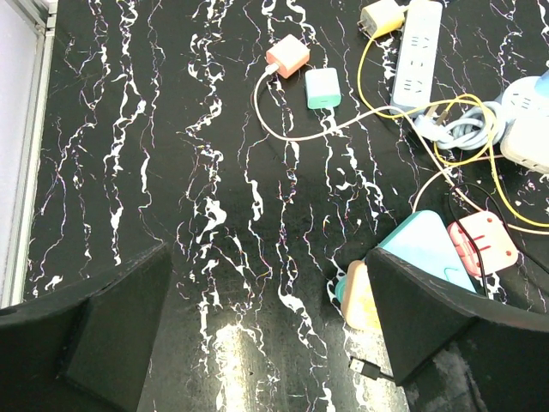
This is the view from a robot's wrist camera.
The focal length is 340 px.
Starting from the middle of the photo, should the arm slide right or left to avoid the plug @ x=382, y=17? left
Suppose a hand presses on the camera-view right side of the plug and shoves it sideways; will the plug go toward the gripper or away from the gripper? toward the gripper
